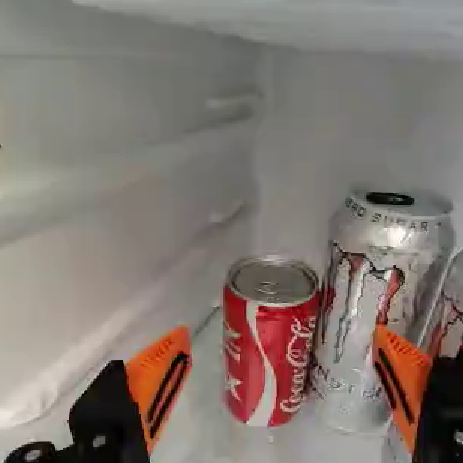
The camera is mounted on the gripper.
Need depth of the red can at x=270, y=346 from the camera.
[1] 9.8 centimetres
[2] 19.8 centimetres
[2] 19.8 centimetres
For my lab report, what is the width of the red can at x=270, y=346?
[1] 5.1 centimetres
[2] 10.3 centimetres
[1] 5.1 centimetres
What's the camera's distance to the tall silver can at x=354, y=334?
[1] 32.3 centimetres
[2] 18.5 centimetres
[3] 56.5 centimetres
[2] 18.5 centimetres
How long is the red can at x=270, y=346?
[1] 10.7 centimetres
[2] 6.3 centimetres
[1] 10.7 centimetres
